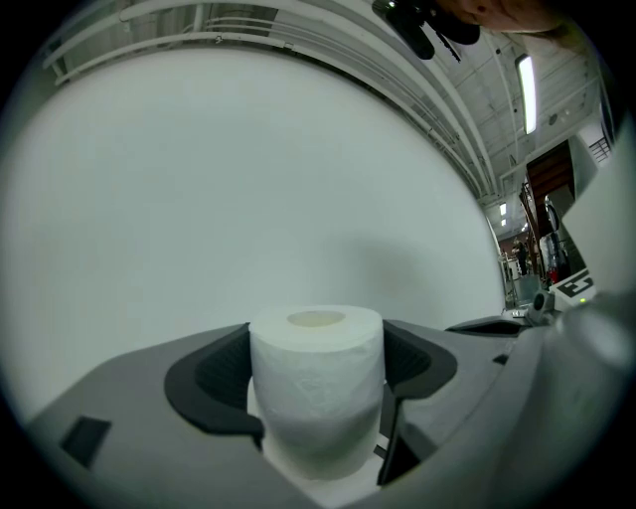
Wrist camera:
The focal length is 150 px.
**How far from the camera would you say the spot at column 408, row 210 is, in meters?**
0.335

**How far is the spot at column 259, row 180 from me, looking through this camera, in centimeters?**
19.2

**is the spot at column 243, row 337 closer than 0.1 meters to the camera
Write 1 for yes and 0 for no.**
1

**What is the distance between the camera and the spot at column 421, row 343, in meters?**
0.054

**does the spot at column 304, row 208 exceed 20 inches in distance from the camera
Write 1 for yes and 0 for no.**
0

